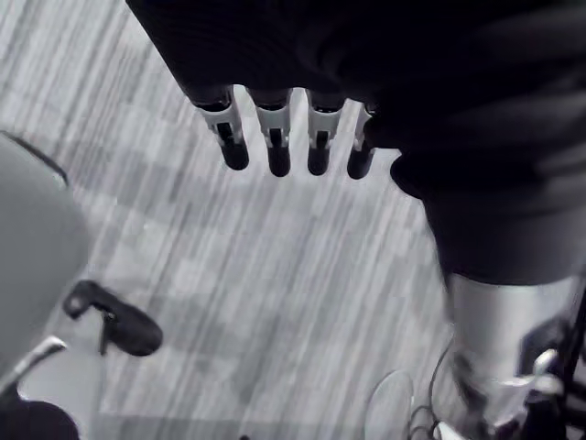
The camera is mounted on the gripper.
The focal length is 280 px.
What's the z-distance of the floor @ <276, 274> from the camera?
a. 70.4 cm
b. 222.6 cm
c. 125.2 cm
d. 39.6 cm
a. 70.4 cm
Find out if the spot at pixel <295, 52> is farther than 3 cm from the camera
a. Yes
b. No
a. Yes
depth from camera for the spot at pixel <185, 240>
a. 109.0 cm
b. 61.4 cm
b. 61.4 cm
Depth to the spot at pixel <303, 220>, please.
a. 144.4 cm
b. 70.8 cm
b. 70.8 cm
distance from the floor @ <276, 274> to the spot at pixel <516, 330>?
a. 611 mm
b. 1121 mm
a. 611 mm
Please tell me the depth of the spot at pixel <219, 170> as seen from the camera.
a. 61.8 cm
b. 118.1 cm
a. 61.8 cm
